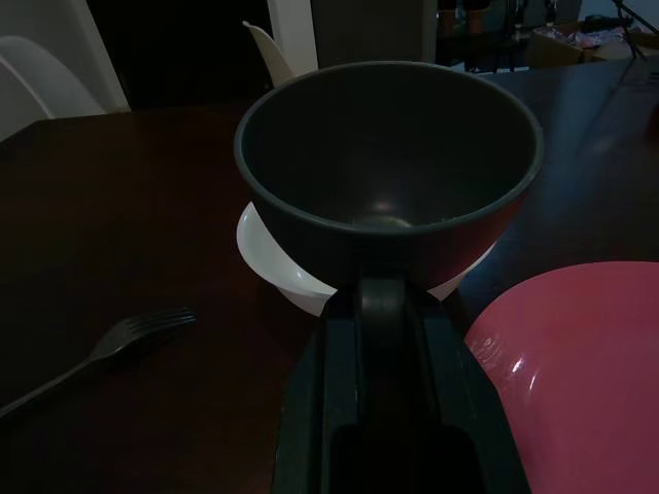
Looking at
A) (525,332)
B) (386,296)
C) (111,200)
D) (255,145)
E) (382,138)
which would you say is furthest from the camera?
(111,200)

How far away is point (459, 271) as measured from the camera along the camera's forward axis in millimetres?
112

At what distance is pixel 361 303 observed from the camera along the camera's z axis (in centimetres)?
9.2

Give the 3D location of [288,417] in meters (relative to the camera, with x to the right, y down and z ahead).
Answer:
(-0.007, 0.028, 0.069)

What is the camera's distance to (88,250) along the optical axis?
34.2 cm

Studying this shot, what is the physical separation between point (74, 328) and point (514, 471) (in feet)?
0.922

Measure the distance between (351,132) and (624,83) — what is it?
0.495m

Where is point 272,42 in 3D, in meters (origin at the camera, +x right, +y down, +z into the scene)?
(-0.124, -0.436, 0.918)

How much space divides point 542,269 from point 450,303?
2.61 inches

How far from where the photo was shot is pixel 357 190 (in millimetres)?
179

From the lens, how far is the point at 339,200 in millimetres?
178

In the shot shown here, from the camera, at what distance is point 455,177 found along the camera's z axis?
6.21 inches

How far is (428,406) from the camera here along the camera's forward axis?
0.227 feet

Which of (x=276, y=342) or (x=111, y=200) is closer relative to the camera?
(x=276, y=342)

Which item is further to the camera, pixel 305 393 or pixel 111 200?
pixel 111 200

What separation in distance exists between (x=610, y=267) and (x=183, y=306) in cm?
25.0

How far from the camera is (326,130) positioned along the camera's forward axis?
161mm

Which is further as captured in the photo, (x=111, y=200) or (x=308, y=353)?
(x=111, y=200)

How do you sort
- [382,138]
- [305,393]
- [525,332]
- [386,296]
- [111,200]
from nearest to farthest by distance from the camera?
[305,393]
[386,296]
[382,138]
[525,332]
[111,200]

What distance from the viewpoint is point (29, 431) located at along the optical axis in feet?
0.700

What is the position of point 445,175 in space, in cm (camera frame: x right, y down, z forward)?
(4.4, -2.6, 16.2)

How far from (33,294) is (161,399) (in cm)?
15.9

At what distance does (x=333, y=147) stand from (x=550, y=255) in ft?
0.601
